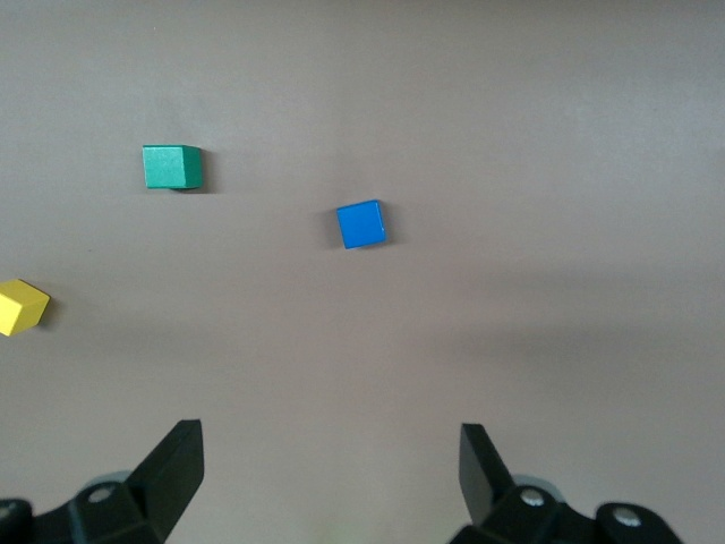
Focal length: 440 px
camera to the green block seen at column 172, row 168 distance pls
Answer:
50.3 centimeters.
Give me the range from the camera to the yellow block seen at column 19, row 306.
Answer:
55.1 centimeters.
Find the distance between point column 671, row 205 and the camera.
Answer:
54.9 centimeters.
